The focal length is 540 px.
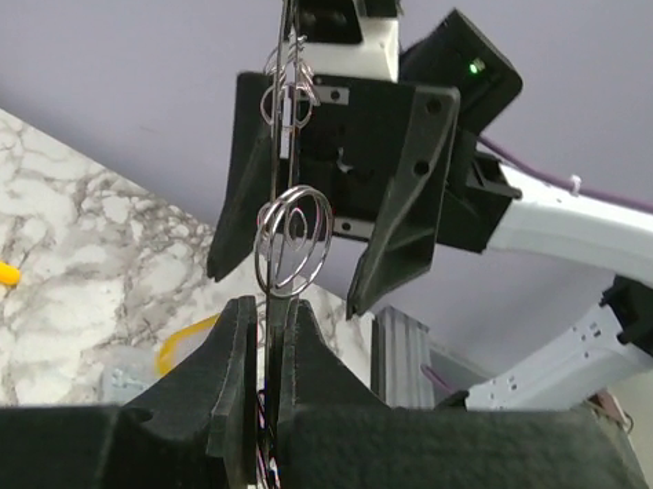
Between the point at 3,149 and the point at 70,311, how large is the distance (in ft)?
0.890

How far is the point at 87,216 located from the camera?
0.696m

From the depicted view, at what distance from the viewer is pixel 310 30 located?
0.304 metres

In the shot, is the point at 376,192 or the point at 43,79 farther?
the point at 43,79

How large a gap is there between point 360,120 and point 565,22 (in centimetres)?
47.5

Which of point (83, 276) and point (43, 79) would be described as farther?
point (43, 79)

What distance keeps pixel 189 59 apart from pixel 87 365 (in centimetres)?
41.7

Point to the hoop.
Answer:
[294,36]

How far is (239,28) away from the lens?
2.265 ft

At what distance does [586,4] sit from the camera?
2.092 ft

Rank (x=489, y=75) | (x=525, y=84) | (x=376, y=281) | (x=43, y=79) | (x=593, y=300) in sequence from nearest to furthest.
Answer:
(x=376, y=281)
(x=489, y=75)
(x=525, y=84)
(x=43, y=79)
(x=593, y=300)

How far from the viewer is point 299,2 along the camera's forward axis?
28.6cm

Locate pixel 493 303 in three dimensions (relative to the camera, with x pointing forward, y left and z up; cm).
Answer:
(92.6, -28.1, -10.0)

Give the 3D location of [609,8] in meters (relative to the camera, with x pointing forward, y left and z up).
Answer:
(0.638, -0.328, 0.274)

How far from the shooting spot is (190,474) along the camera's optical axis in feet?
0.154

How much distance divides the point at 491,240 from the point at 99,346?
422 mm

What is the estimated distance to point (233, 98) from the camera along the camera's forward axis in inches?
29.34

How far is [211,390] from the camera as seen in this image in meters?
0.082
